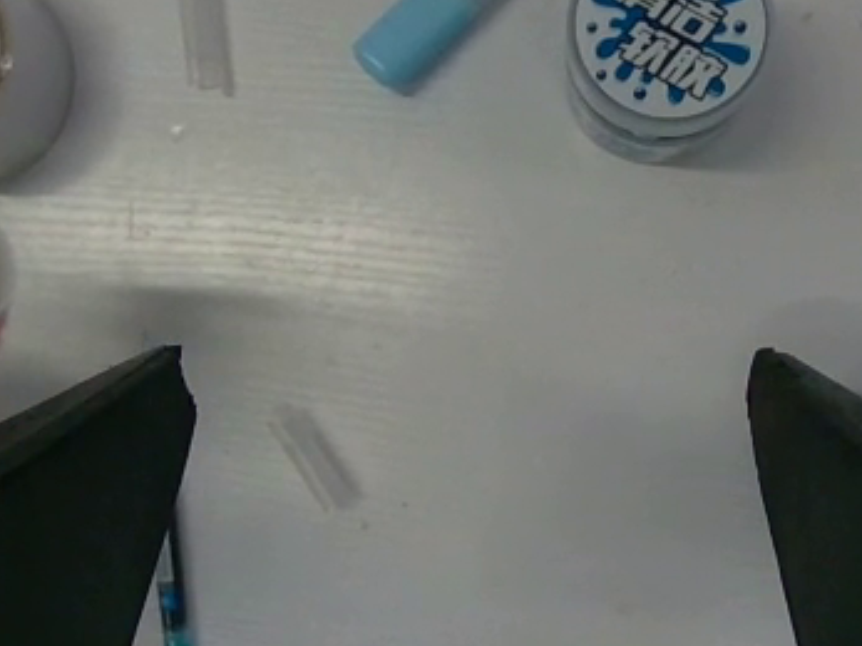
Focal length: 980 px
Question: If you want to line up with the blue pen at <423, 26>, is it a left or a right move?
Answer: left

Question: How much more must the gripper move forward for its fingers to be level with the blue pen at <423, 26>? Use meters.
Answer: 0.212

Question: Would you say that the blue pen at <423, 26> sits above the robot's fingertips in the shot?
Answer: yes

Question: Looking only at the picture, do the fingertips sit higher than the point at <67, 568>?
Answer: yes

